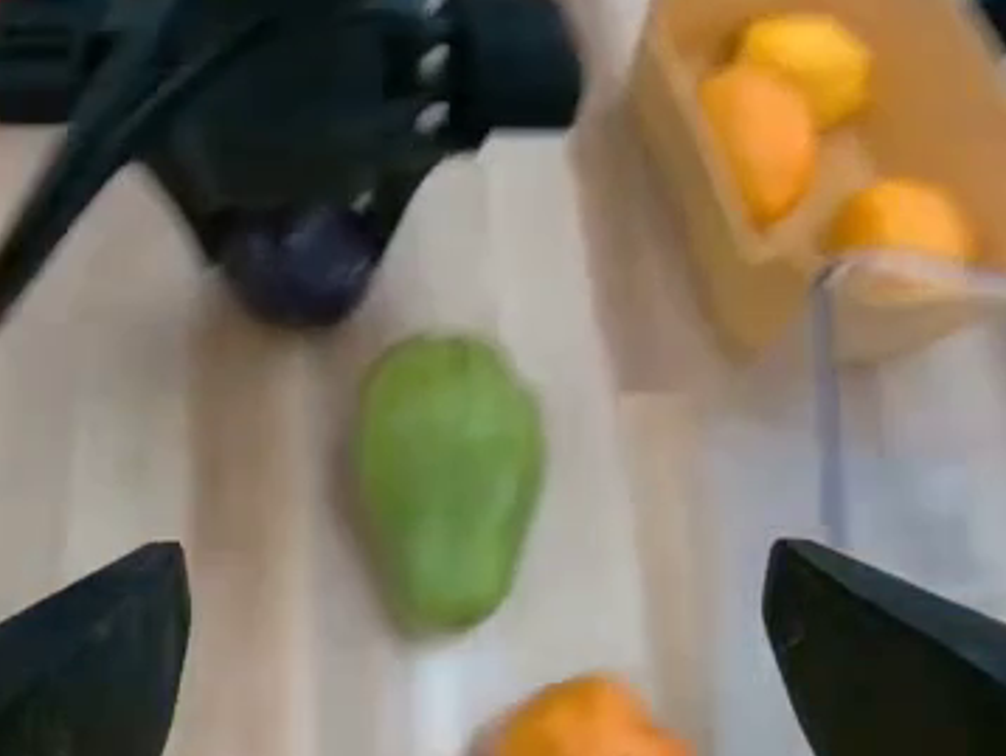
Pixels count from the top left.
<question>The orange fruit located at (754, 105) or the green squash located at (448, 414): which is wider in real life?</question>
<answer>green squash</answer>
<question>camera frame: the location of the orange basket located at (948, 127) relative to the green squash located at (448, 414), as left/right, up/down, forward/back distances? (in cm)</question>
<answer>24 right, 14 up and 11 forward</answer>
<question>Should the orange fruit located at (754, 105) go left or right if it is to be horizontally centred in this photo?</question>
<answer>left</answer>
<question>To place the dark purple fruit located at (299, 259) at the orange basket located at (948, 127), which direction across the image would it travel, left or right?</question>
<answer>right</answer>
<question>Which way in the image, up or down, should the robot move the dark purple fruit located at (299, 259) to put it at the orange fruit located at (754, 105)?</question>
<answer>up</answer>
